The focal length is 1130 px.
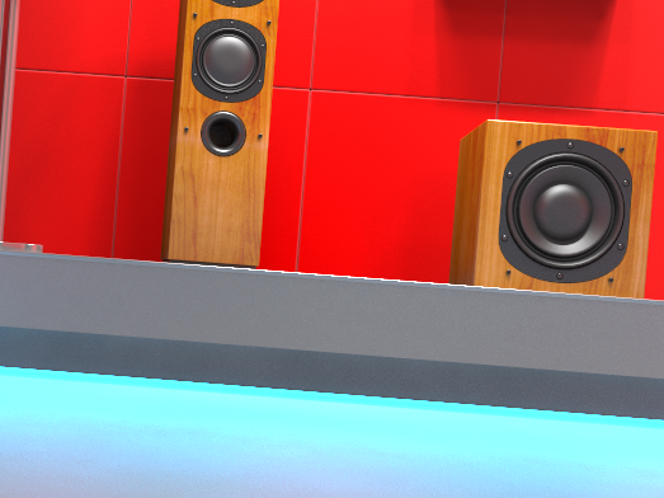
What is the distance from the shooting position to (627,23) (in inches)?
122

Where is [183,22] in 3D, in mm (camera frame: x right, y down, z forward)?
(-334, -509, 2532)

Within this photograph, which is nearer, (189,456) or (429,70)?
(189,456)

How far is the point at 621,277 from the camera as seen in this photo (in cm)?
245

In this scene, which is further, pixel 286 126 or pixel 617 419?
pixel 286 126

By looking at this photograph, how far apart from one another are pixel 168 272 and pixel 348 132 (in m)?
0.97

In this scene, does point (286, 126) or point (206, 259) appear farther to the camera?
point (286, 126)

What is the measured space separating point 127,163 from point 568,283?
123 centimetres

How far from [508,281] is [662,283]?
809mm

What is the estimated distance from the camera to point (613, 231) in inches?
96.5

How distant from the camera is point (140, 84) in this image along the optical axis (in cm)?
302

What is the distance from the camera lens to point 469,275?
250 centimetres

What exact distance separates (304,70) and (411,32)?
0.30m

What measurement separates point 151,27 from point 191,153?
2.31 ft

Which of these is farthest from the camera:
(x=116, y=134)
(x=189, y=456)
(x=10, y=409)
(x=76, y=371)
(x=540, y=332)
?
(x=116, y=134)

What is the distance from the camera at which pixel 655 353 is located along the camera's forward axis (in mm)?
2274

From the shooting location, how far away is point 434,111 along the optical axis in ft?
10.0

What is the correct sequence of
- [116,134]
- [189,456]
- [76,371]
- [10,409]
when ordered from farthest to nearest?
[116,134]
[76,371]
[10,409]
[189,456]

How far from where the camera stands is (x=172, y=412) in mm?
1869

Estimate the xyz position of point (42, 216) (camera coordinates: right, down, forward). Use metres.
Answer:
(-0.78, -0.09, 3.00)

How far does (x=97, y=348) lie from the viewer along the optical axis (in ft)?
7.93

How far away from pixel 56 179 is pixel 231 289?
3.22ft

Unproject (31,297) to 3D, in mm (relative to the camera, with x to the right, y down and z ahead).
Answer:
(-603, 97, 2212)
